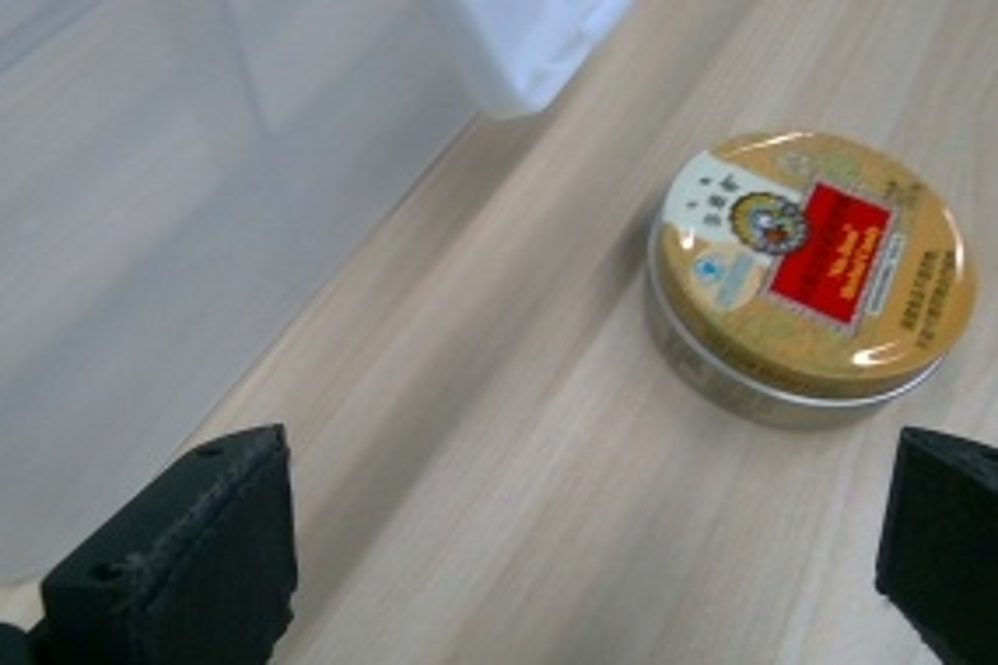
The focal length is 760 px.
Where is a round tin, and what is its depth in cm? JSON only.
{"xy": [814, 271], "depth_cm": 16.3}
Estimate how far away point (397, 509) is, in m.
0.16
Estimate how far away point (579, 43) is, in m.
0.15
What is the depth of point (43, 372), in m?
0.16
